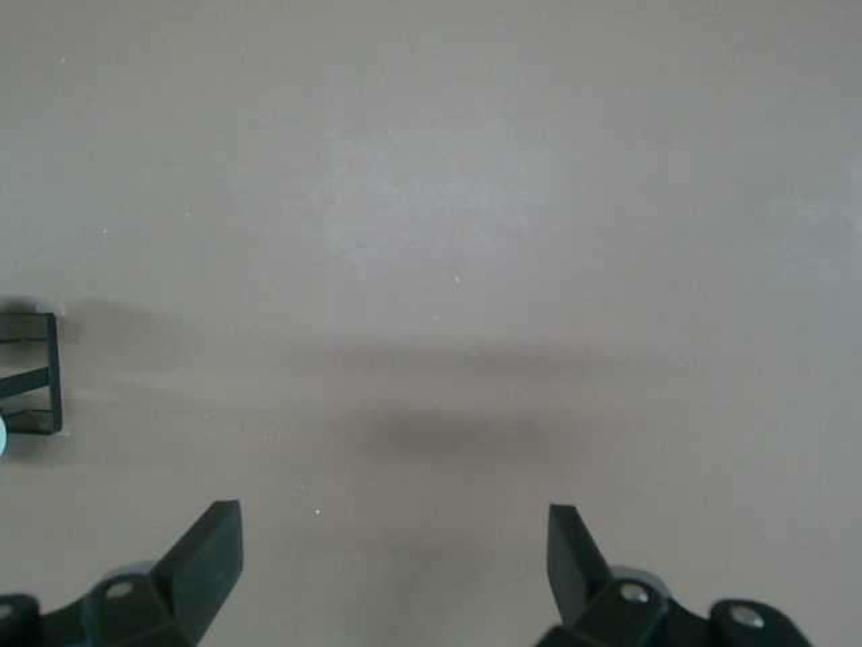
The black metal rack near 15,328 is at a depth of 55 cm.
